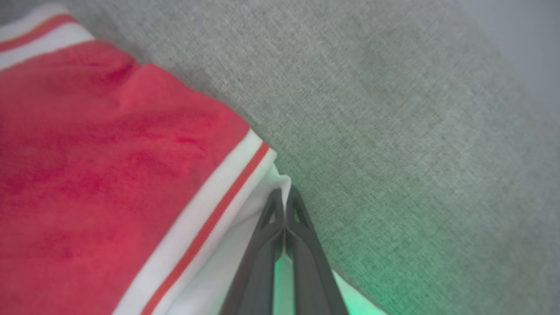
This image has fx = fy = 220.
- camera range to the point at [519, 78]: 11.5 centimeters
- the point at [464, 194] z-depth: 10.9 centimeters
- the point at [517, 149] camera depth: 10.9 centimeters
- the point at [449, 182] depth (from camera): 11.0 centimeters
